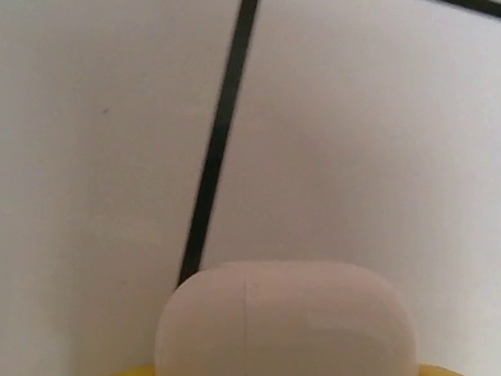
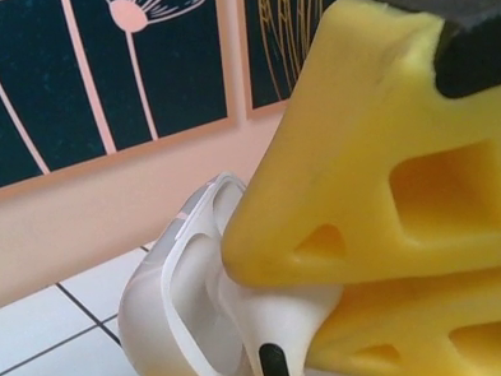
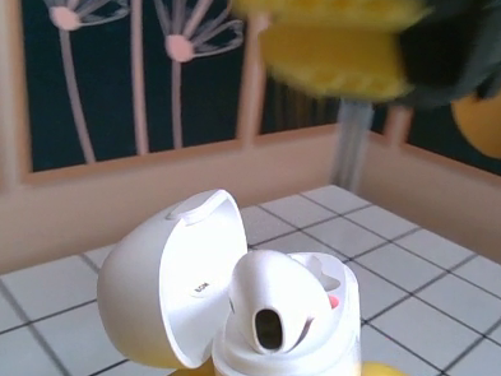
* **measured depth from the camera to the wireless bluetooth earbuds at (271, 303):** 6.6 centimeters
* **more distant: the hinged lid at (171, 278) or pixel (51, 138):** pixel (51, 138)
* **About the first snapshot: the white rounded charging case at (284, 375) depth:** 7.2 centimeters
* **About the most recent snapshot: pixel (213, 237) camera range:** 9.1 centimeters
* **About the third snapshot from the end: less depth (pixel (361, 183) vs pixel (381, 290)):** pixel (381, 290)
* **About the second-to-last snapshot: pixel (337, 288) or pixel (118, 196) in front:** pixel (337, 288)
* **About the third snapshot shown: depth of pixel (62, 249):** 62.9 centimeters
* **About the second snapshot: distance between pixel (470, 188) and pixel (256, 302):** 3.1 centimeters
